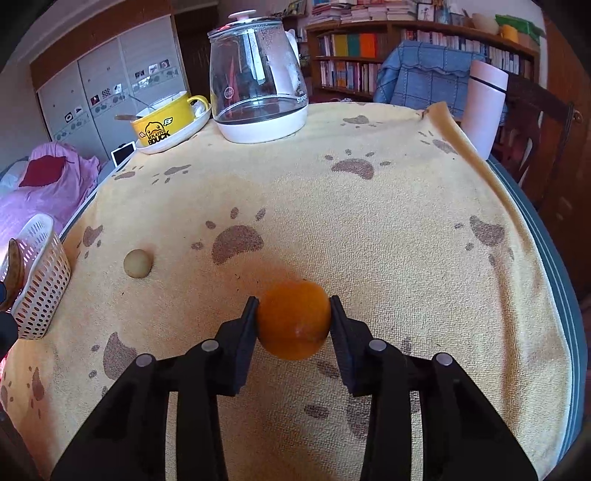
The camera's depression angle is 50 degrees.
